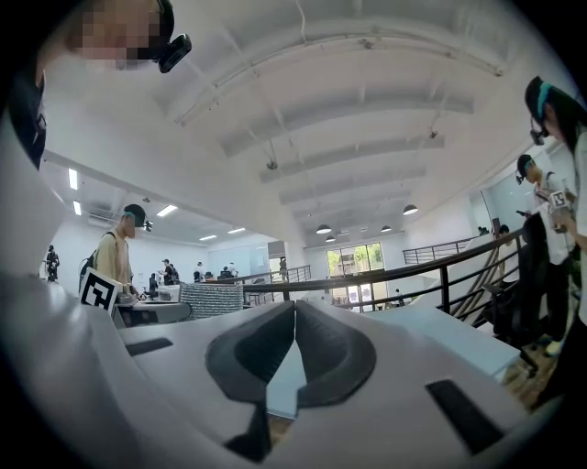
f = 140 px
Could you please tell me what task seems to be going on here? People wearing head-mounted gear seem to be working with hand-held grippers in a large room, though the exact task isn't clear.
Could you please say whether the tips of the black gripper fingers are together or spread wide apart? Together, or nearly so
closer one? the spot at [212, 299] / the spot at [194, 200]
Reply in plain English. Comparing how far the spot at [212, 299] and the spot at [194, 200] are from the camera, the nearer is the spot at [212, 299].
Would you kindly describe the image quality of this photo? It is a fisheye view with dark corners and a slightly soft, hazy look.
